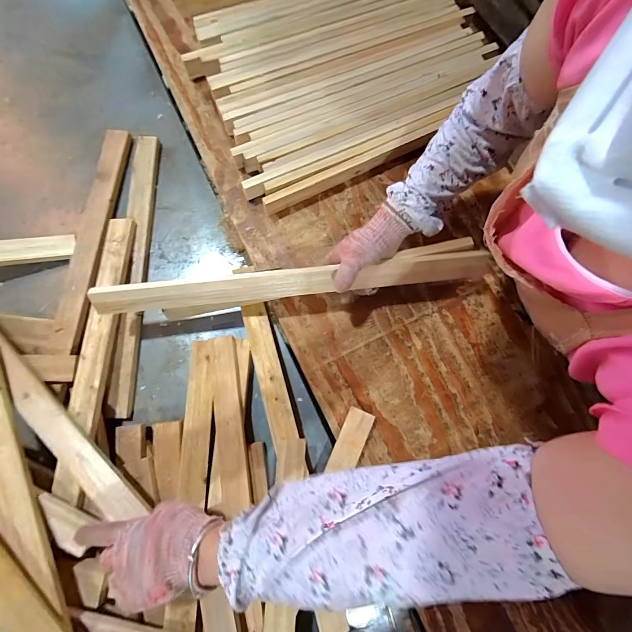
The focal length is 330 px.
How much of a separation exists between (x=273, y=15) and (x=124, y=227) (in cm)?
46.7

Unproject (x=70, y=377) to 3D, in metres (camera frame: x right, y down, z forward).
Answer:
(-0.375, 0.094, 0.510)

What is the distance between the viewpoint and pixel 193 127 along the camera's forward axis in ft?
2.012

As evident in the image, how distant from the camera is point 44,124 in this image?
642 mm

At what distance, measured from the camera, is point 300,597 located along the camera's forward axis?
285 millimetres

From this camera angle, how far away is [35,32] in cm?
68.2

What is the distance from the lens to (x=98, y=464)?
453 millimetres

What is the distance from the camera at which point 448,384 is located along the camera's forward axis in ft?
1.793

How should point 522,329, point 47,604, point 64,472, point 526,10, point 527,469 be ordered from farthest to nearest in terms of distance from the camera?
point 526,10 → point 522,329 → point 64,472 → point 47,604 → point 527,469

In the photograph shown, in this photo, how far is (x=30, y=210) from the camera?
2.030 feet

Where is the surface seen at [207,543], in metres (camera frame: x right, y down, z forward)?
(-0.113, 0.237, 0.347)

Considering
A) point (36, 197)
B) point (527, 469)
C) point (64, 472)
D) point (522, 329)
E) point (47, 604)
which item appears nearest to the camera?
point (527, 469)

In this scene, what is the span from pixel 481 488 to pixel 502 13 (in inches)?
69.85

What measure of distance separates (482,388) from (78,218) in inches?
30.11

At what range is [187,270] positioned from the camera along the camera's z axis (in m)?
0.584

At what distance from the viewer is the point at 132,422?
1.724ft

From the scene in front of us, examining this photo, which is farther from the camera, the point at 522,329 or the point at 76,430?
the point at 522,329

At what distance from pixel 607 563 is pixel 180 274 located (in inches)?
23.71

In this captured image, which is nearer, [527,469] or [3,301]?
[527,469]

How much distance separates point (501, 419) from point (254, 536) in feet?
1.376

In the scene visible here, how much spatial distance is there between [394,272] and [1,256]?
634mm

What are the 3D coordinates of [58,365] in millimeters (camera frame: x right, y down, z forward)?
(-398, 76, 515)

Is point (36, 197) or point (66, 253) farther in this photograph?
point (36, 197)
